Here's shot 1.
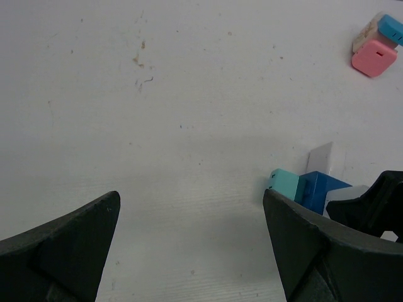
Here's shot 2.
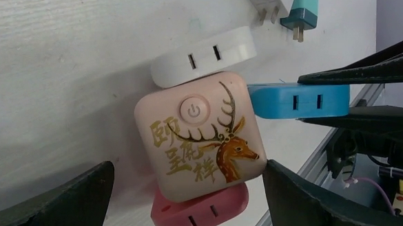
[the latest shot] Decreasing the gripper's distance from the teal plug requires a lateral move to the right.
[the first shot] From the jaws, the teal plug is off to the right as seen in the photo.
